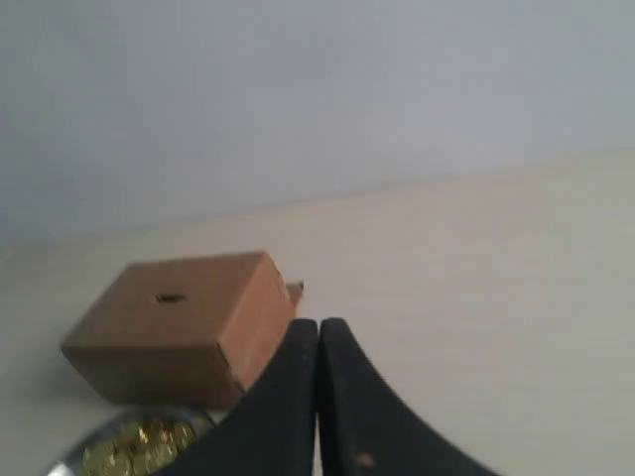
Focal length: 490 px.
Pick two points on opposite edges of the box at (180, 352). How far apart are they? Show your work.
True size ≈ 15.9 cm
Edges: (171, 261), (185, 404)
Size in pixels = √((185 - 171)² + (404 - 261)²) = 144 px
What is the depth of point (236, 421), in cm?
7.3
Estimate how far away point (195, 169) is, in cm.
81.7
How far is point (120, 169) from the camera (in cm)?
85.2
